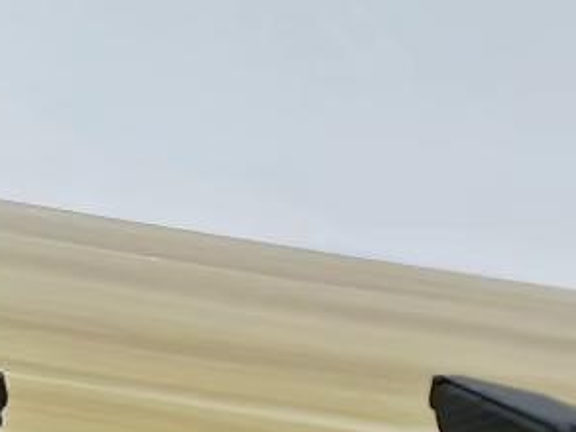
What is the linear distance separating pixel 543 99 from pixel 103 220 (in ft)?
1.466

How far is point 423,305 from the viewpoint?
546 millimetres

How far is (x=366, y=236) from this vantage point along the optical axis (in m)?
0.643

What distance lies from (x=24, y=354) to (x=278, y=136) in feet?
1.204

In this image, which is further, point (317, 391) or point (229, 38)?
point (229, 38)

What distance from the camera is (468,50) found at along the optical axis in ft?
2.043

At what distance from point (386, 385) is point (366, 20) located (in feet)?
1.205

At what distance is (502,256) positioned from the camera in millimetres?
664

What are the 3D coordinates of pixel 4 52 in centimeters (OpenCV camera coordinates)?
(-27.2, -15.7, 57.5)

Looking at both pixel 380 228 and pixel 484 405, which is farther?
pixel 380 228

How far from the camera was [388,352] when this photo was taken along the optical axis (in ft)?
1.396

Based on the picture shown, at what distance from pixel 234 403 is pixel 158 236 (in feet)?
0.991

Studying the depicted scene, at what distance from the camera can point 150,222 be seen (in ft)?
2.029

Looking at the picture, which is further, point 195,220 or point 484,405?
point 195,220

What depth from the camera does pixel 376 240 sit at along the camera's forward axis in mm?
645

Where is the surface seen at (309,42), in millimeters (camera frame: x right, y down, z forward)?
(17, -160, 605)

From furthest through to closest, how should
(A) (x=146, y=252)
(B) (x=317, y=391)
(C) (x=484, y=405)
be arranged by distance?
(A) (x=146, y=252), (B) (x=317, y=391), (C) (x=484, y=405)

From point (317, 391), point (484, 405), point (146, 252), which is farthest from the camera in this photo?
point (146, 252)

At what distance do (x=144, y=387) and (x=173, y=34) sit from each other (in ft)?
1.263

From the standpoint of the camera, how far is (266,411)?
1.029ft

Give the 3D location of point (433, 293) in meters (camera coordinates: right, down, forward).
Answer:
(0.137, 0.076, 0.586)

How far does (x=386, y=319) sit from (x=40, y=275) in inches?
10.93

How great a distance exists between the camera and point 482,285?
2.101ft
